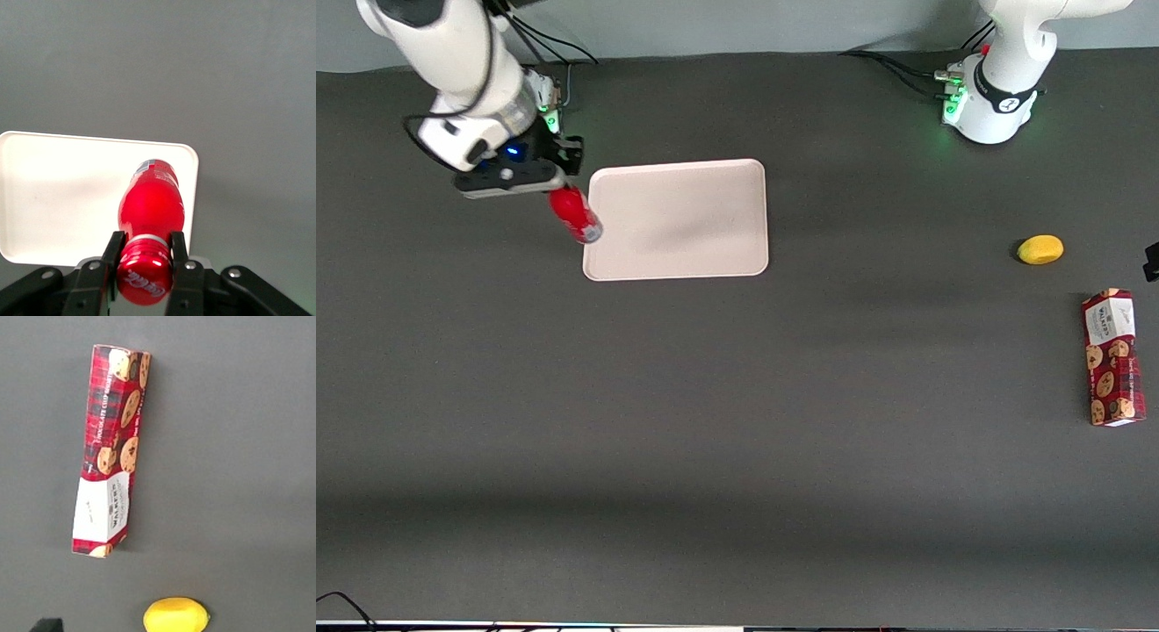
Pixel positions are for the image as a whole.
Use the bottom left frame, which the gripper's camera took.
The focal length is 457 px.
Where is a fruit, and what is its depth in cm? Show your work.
Location: (175, 622)
Opposite edges: (143, 620), (209, 620)
Apparent span = 209 - 143 = 66 px
Physical span ≈ 8.3 cm
Distance = focal length × physical span / apparent span = 457 × 8.3 / 66 = 57.5 cm
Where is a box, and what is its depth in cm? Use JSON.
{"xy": [113, 451], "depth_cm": 49.2}
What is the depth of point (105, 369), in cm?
45.6
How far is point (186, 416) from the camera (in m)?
0.553
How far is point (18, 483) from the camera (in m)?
0.563
